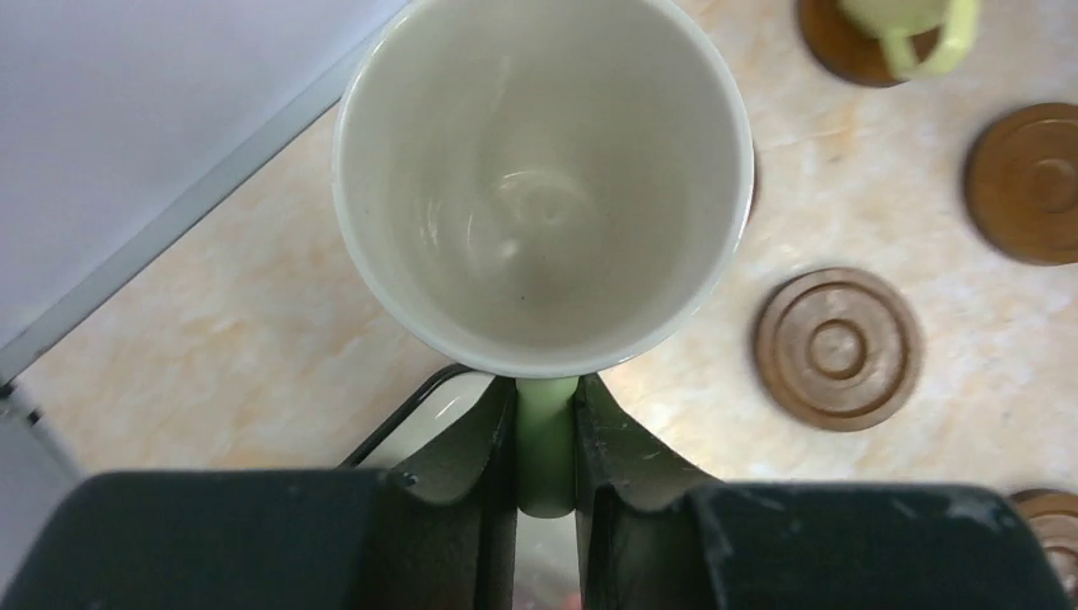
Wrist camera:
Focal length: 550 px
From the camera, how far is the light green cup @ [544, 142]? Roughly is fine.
13 cm

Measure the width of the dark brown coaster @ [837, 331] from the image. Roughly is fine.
11 cm

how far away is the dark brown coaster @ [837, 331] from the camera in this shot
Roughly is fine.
37 cm

